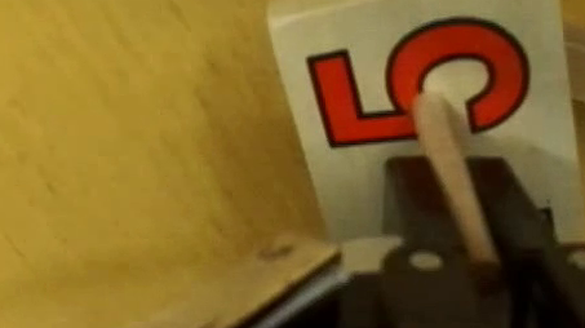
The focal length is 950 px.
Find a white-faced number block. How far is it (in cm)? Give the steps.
Position in the image: (441, 23)
Opposite edges: (295, 120), (569, 85)
Size in the image = √((569 − 295)² + (120 − 85)²) = 276 px
Real size ≈ 5.3 cm
Depth = focal length × real size ÷ size in the image = 950 × 5.3 ÷ 276 = 18.2 cm
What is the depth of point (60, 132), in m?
0.234
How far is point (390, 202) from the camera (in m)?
0.165
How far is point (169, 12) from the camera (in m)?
0.220
